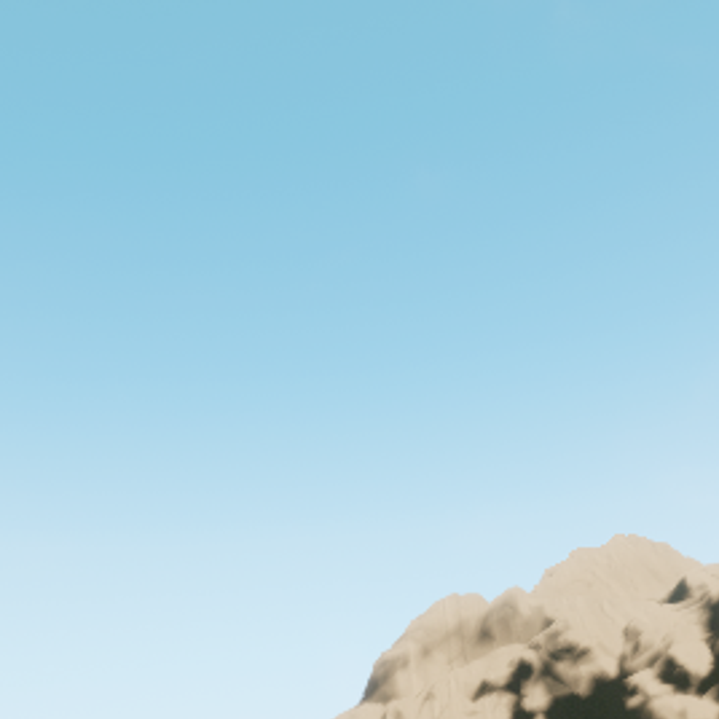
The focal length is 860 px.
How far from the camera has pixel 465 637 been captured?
2669 inches

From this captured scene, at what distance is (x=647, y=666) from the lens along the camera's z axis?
2231 inches

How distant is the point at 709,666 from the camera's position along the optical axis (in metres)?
53.1

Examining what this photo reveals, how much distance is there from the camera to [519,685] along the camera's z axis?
201 ft

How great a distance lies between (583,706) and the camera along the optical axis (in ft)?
191

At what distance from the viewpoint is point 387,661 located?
67.5 metres

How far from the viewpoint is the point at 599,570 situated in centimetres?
7738
